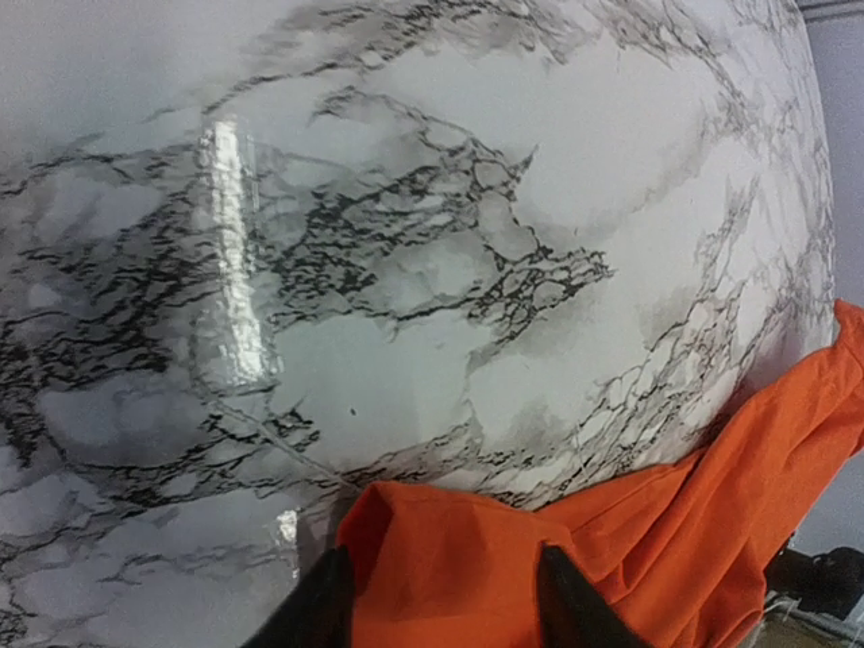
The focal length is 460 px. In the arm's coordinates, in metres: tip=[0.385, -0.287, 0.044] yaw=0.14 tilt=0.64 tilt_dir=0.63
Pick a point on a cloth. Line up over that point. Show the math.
Cloth: at (677, 540)
Where the gripper would land: (409, 538)
Error right in the image ~ 0.152 m
Error up in the image ~ -0.070 m
Image right, in the arm's axes = (cos(yaw), sin(yaw)) = (cos(0.14), sin(0.14)) = (0.990, 0.140)
Image up, in the arm's axes = (-sin(yaw), cos(yaw)) = (-0.140, 0.990)
Move = error right * image right + error up * image up = 0.152 * (0.990, 0.140) + (-0.070) * (-0.140, 0.990) = (0.160, -0.048) m
Target = tip + move = (0.385, -0.287) + (0.160, -0.048) = (0.545, -0.335) m
Length of the move = sqrt(0.160**2 + (-0.048)**2) = 0.167 m
Lined up already (within 0.02 m)? 0.167 >= 0.02, so no
